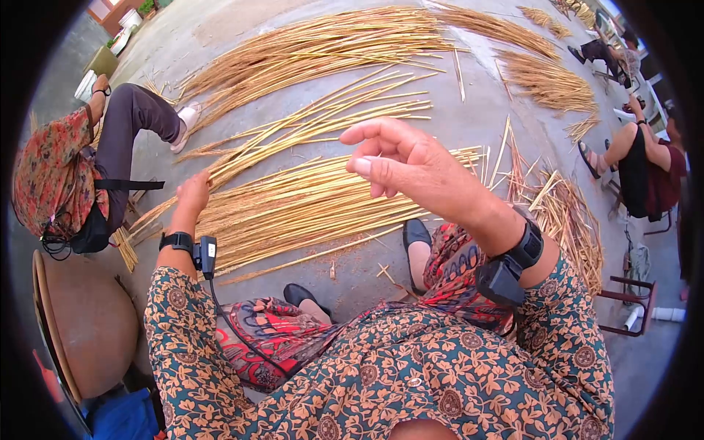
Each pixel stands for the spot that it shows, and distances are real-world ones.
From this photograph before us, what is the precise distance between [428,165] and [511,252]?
0.125 m

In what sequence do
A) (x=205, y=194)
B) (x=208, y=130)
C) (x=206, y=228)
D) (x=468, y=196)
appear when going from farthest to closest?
1. (x=208, y=130)
2. (x=206, y=228)
3. (x=205, y=194)
4. (x=468, y=196)

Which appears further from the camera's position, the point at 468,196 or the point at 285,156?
the point at 285,156

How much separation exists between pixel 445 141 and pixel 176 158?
3.442 ft

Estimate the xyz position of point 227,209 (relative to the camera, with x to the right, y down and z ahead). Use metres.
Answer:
(-0.395, -0.062, 0.644)

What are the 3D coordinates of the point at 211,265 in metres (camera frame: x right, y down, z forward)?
(-0.227, 0.060, 0.312)

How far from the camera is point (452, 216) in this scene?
17.2 cm

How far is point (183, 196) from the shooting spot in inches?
13.34

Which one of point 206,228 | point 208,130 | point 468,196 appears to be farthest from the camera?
point 208,130

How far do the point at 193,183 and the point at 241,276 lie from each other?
42.6cm

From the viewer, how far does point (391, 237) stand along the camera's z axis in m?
0.686

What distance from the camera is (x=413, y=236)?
0.650 meters

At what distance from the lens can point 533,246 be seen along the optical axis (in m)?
0.170

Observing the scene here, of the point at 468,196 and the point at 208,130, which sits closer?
the point at 468,196

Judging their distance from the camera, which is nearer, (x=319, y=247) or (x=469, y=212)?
(x=469, y=212)

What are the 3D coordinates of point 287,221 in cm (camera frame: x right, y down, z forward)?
(-19.1, -2.2, 65.8)

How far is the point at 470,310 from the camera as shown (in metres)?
0.312

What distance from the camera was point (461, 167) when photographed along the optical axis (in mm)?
161

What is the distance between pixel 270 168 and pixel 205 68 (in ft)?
2.370

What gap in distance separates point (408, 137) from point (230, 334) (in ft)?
1.071

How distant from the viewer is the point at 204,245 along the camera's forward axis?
0.318 metres

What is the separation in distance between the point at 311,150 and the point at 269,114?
240mm

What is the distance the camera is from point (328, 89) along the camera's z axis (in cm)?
72.1
